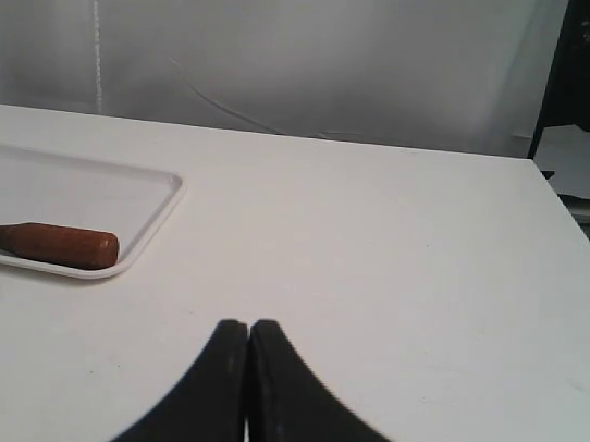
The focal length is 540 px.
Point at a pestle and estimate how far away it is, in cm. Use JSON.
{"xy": [28, 240], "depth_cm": 43.7}
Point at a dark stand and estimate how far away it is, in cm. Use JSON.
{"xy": [564, 95], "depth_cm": 77.1}
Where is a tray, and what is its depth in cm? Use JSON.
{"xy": [35, 177], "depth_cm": 57.3}
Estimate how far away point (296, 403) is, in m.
0.08
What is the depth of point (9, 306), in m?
0.40
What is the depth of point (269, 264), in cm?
46.7
